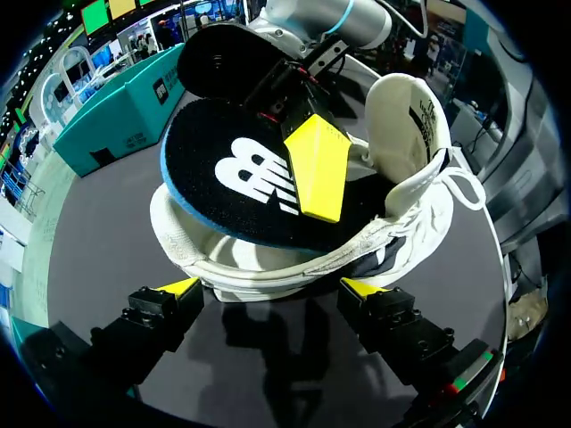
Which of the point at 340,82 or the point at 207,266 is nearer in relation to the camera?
the point at 207,266

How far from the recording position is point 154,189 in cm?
23.6

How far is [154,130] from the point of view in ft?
0.899

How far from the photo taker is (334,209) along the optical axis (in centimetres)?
7.6

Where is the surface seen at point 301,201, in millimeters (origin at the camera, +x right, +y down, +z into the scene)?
(8, -5, 74)

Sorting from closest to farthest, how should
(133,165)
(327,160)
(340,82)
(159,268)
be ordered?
(327,160), (159,268), (133,165), (340,82)

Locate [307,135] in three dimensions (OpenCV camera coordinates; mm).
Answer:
(12, -35, 79)

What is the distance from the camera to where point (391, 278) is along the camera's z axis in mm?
154

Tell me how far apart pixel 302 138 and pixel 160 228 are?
0.263 feet

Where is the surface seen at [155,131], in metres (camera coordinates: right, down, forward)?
(-0.236, -0.157, 0.278)

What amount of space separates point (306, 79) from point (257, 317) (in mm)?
196

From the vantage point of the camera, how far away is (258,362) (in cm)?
13.7

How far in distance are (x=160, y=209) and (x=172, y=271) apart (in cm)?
13.7

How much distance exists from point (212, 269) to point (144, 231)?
18.5 centimetres

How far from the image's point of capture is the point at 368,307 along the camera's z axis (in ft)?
0.215

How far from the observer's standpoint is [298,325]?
6.08 inches

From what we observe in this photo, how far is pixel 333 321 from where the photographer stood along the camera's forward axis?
0.155 meters

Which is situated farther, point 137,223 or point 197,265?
point 137,223

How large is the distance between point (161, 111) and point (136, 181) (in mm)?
160

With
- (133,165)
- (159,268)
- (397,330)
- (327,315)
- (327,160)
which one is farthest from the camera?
(133,165)

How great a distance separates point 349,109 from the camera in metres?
0.317

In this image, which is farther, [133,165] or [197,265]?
[133,165]

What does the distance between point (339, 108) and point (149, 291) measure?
15.43 inches
